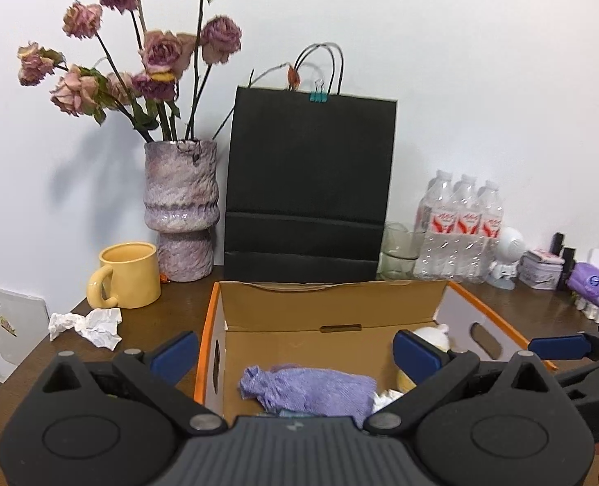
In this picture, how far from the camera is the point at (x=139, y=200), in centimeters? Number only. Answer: 56
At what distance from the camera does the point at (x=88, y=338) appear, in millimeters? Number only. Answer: 298
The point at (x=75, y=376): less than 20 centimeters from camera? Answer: Yes
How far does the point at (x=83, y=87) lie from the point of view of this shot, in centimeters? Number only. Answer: 29
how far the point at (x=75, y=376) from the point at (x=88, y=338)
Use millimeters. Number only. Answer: 312
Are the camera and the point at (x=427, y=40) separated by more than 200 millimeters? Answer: Yes
